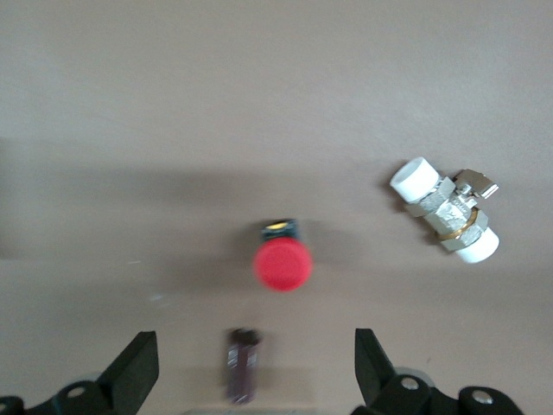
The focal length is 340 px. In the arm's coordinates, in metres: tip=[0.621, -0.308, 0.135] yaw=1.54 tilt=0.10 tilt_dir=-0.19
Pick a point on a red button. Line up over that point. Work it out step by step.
Red button: at (282, 262)
Spot straight below the gripper: (265, 283)
Error right in the image ≈ 0.013 m
Error up in the image ≈ 0.015 m
Image right, in the arm's axes = (cos(yaw), sin(yaw)) = (cos(1.54), sin(1.54)) = (0.031, 1.000)
Image up, in the arm's axes = (-sin(yaw), cos(yaw)) = (-1.000, 0.031)
Move = error right × image right + error up × image up = 0.013 × (0.031, 1.000) + 0.015 × (-1.000, 0.031) = (-0.015, 0.013) m
New position = tip + move = (0.621, -0.308) + (-0.015, 0.013) = (0.606, -0.295) m
Distance to move = √((-0.015)² + 0.013²) = 0.01985 m
Lined up before moving (within 0.02 m)? 0.01985 < 0.02, so yes
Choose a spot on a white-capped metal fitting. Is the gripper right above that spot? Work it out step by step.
White-capped metal fitting: at (444, 212)
Spot straight below the gripper: (265, 283)
Error right in the image ≈ 0.139 m
Error up in the image ≈ 0.040 m
Image right, in the arm's axes = (cos(yaw), sin(yaw)) = (cos(1.54), sin(1.54)) = (0.031, 1.000)
Image up, in the arm's axes = (-sin(yaw), cos(yaw)) = (-1.000, 0.031)
Move = error right × image right + error up × image up = 0.139 × (0.031, 1.000) + 0.040 × (-1.000, 0.031) = (-0.036, 0.140) m
New position = tip + move = (0.621, -0.308) + (-0.036, 0.140) = (0.585, -0.168) m
Distance to move = √((-0.036)² + 0.140²) = 0.145 m
Lined up (within 0.02 m)? 0.145 ≥ 0.02, so no
